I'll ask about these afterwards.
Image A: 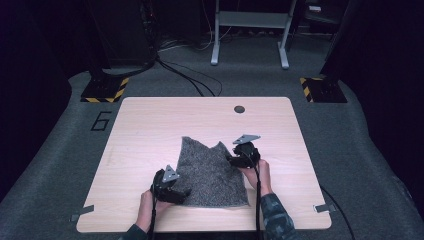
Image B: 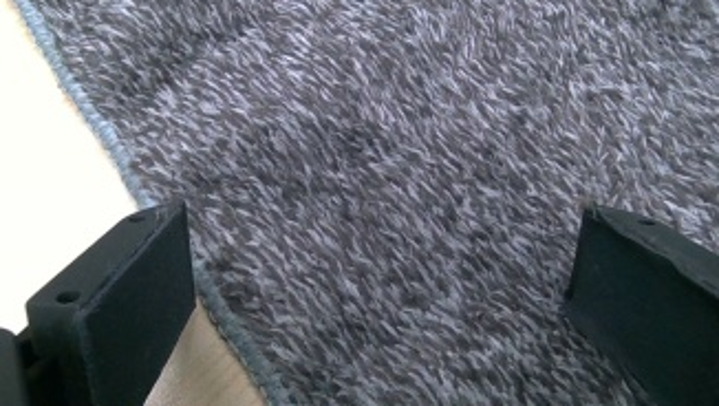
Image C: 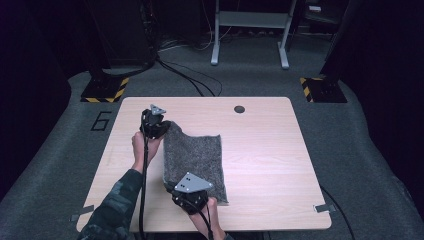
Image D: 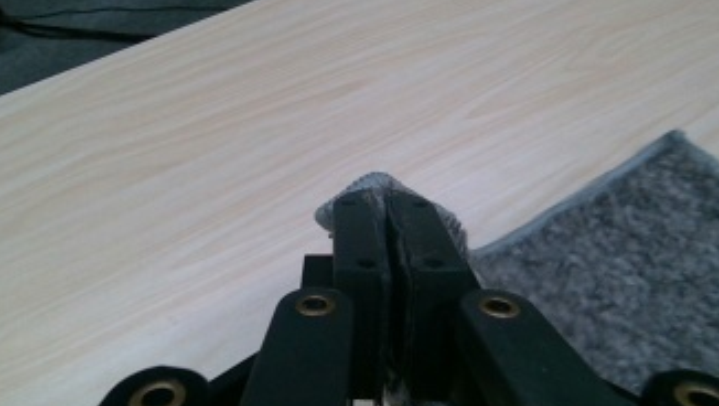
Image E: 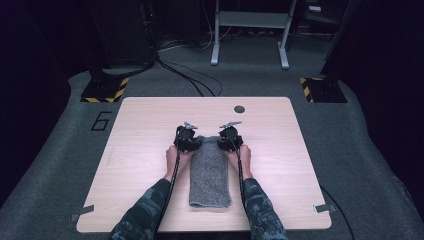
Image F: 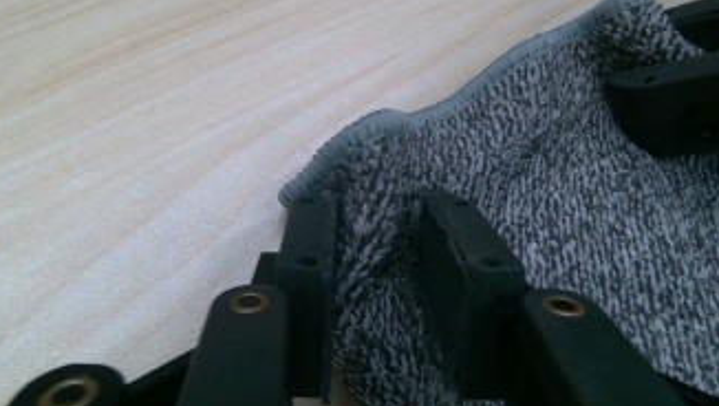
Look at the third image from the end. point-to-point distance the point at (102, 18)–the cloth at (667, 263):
156.5cm
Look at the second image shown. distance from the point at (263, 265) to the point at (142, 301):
3.6cm
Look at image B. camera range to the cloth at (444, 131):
12.2cm
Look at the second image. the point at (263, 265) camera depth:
10.5cm
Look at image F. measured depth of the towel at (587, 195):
10.9cm
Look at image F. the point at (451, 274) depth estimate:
7.9cm
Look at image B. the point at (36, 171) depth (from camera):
11.5cm
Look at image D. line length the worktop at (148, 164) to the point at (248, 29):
12.3cm
